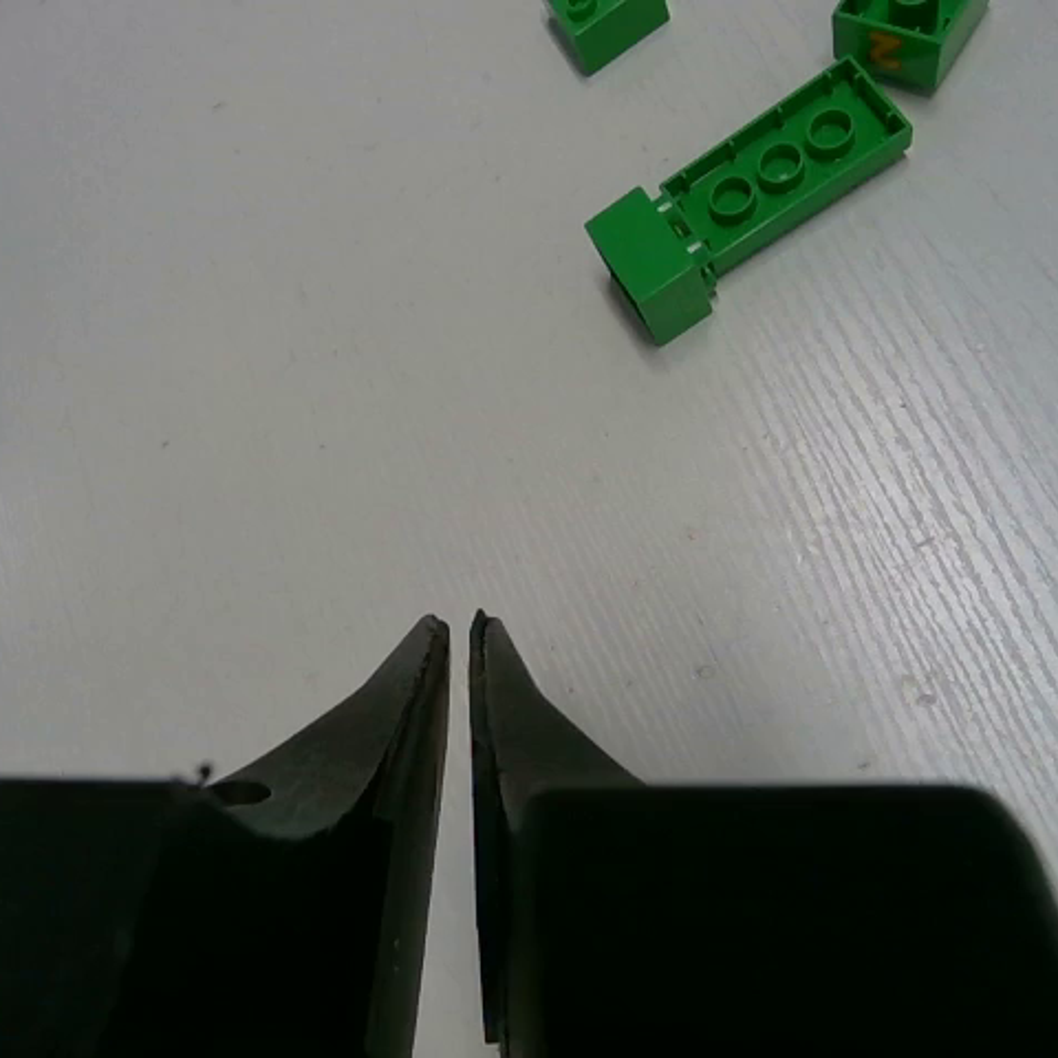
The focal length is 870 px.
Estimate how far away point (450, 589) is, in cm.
27.7
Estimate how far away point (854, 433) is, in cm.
23.9
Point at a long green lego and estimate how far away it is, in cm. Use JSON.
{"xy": [836, 133], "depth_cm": 24.9}
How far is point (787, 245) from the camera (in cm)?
25.6
